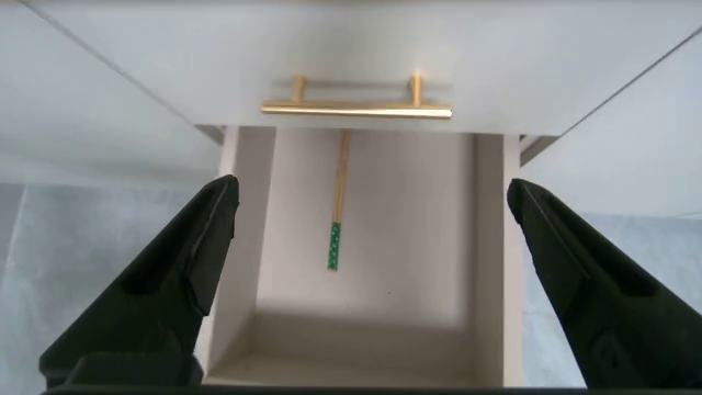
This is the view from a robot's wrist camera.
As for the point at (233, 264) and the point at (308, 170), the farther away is the point at (308, 170).
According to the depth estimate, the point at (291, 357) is 51.7 cm from the camera.
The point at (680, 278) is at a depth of 80.6 cm.
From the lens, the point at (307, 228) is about 54.0 cm away.
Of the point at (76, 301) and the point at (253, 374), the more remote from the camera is the point at (76, 301).
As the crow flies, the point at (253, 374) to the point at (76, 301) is 80.7 cm.
